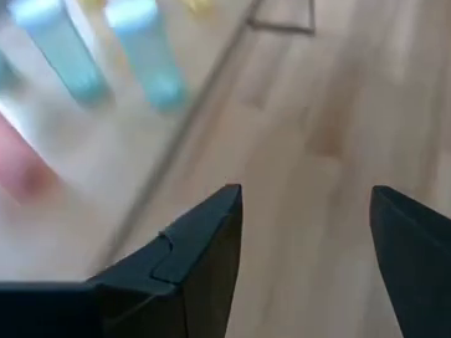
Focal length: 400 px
**How much left-right adjustment before the fingers are lined up with the bottles located at <63, 32>?**
Seen from the wrist camera, the bottles located at <63, 32> is offset from the fingertips by 12.7cm left.

**Give the vertical distance between the gripper's pointing direction and the bottles located at <63, 32> in the hand-mounted camera view.**
The gripper's vertical error to the bottles located at <63, 32>, expressed in its own frame, is 3.3cm up.

**How far to go forward till I'm level with the bottles located at <63, 32>?**
The axial distance from the jaws to the bottles located at <63, 32> is 12.7cm.

